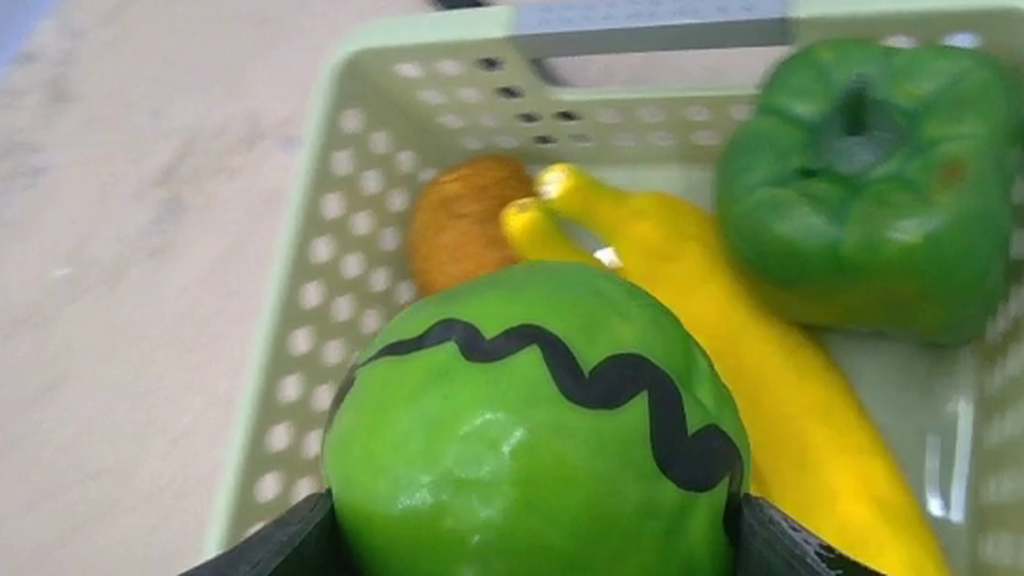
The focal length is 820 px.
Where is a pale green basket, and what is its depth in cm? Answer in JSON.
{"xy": [437, 95], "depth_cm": 27.8}
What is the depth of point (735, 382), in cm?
23.0
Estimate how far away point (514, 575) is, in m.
0.11
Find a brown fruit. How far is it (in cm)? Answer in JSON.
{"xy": [460, 248], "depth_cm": 26.8}
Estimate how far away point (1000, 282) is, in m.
0.19
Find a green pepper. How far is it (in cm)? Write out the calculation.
Pixel: (871, 161)
Edge pixels: (720, 163), (1012, 204)
Apparent size = sqrt((1012 - 720)^2 + (204 - 163)^2) = 295 px
Physical size ≈ 6.6 cm
Distance = focal length * physical size / apparent size = 820 * 6.6 / 295 = 18.3 cm
